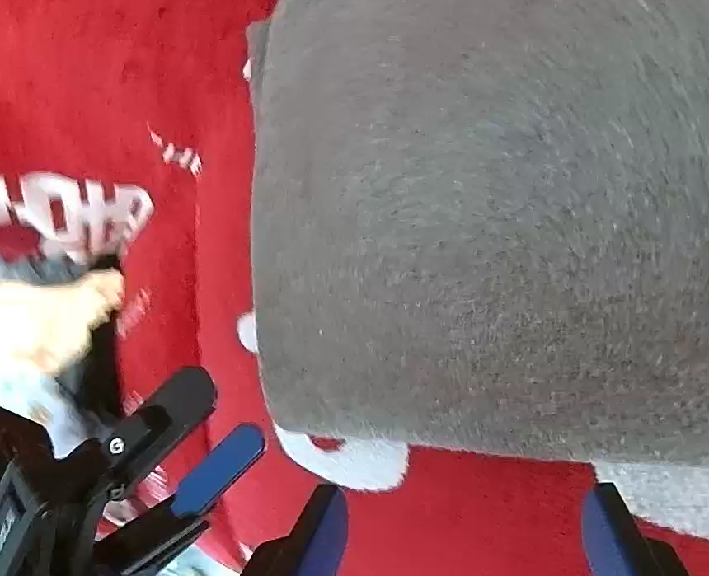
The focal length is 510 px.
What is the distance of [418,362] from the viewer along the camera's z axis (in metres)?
0.153

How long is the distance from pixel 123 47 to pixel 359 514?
36.5 centimetres

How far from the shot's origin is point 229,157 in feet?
1.196

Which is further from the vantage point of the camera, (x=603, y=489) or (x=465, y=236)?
(x=465, y=236)

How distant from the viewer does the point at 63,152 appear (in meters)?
0.491

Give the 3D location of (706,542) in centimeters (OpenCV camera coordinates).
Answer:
(8.3, 6.1, 9.0)

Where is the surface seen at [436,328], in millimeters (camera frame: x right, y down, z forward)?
(24, 12, 146)

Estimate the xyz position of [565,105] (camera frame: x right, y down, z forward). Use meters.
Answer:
(0.047, -0.044, 0.107)

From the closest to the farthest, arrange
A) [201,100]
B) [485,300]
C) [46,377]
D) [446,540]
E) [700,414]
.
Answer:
[700,414] → [485,300] → [446,540] → [201,100] → [46,377]

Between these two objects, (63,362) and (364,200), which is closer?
(364,200)

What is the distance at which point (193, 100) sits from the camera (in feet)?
1.309

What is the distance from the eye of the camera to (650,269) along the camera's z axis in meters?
0.094

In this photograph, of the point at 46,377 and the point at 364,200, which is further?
the point at 46,377

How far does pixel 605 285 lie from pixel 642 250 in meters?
0.012

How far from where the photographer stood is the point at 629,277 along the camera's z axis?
0.322 ft

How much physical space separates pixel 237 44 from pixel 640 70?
0.307 m

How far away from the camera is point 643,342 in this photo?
0.096 metres

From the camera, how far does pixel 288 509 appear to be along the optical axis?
29.9 cm

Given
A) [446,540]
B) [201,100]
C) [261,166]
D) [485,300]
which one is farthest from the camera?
[201,100]

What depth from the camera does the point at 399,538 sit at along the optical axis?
196 mm

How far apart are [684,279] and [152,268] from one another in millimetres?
624
